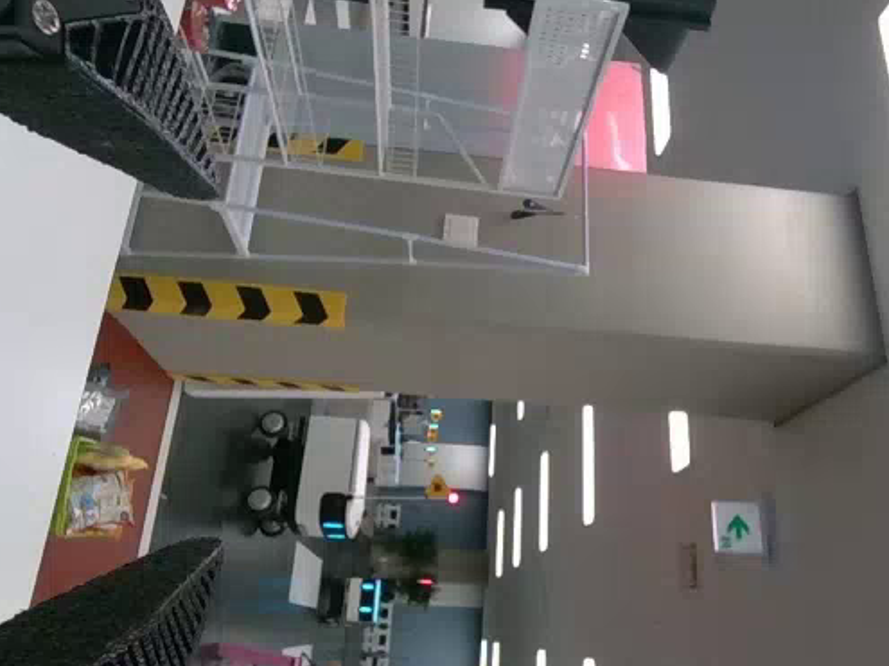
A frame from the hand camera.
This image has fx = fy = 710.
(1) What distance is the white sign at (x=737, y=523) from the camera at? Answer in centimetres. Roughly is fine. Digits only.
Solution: 321
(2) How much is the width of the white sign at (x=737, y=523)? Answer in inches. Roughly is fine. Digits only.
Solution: 9
